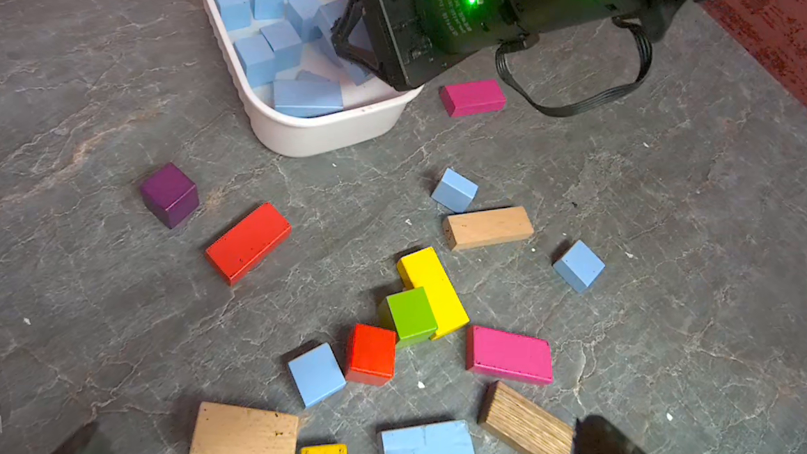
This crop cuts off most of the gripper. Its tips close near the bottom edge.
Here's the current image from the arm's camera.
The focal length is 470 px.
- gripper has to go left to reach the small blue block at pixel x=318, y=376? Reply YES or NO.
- YES
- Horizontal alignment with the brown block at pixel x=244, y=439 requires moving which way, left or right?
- Left
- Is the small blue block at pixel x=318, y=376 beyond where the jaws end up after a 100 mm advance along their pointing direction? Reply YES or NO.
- YES
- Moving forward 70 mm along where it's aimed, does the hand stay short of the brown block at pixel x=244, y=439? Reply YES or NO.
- YES
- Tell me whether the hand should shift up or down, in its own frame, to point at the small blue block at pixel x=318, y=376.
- Down
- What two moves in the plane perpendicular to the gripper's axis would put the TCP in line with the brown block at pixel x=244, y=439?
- 57 mm left / 163 mm down
